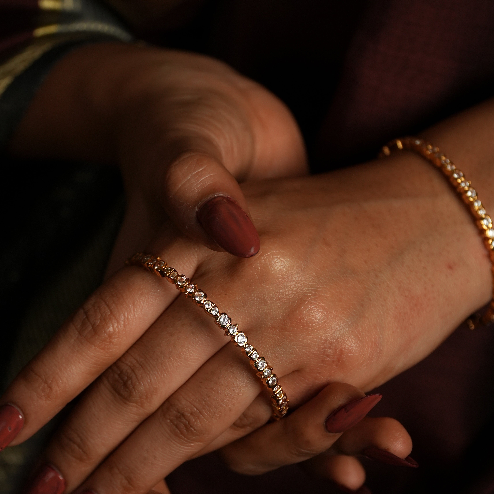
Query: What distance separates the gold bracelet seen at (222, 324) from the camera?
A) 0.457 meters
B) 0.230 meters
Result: B
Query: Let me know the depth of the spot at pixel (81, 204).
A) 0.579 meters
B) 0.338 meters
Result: B
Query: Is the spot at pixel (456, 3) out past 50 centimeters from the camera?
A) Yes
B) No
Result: B
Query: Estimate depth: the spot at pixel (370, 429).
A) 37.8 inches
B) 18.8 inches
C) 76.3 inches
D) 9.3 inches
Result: D
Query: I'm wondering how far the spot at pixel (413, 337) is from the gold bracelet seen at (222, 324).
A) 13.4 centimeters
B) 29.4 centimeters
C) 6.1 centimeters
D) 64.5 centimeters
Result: C
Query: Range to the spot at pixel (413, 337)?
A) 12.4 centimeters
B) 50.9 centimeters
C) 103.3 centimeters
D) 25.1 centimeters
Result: D
